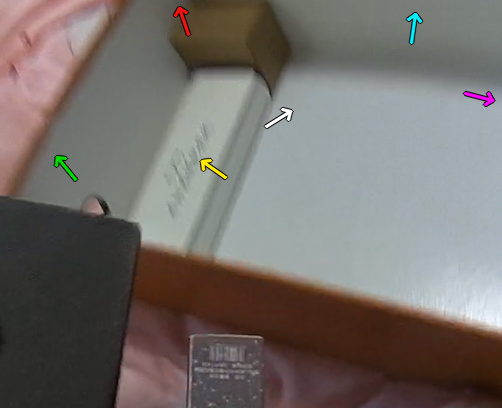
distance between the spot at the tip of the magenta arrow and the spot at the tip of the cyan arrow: 7.2 cm.
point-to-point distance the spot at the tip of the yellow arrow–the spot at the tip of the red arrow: 12.2 cm.
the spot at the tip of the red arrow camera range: 36.9 cm.
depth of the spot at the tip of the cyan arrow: 32.1 cm.
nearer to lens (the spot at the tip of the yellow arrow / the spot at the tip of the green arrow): The spot at the tip of the green arrow.
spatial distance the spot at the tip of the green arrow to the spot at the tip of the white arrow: 16.0 cm.
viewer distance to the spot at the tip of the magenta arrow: 31.5 cm.
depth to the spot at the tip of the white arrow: 36.8 cm.
